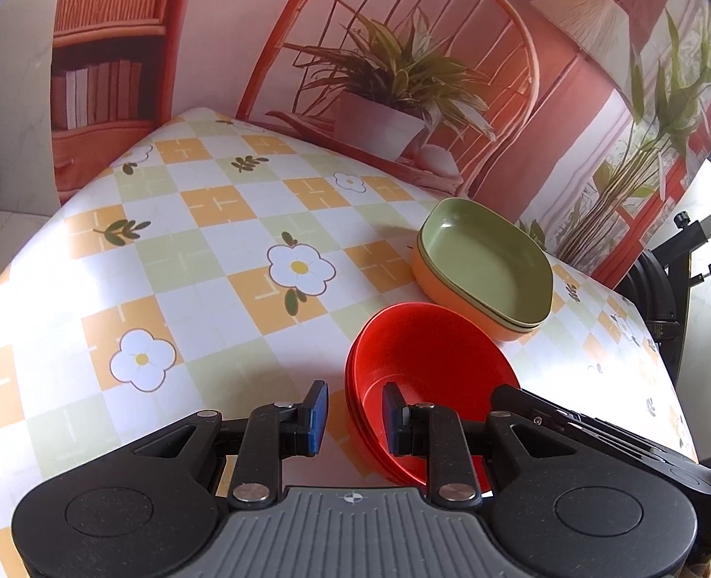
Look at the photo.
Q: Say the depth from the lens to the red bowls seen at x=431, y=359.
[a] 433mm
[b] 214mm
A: b
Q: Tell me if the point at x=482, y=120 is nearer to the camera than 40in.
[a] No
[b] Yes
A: b
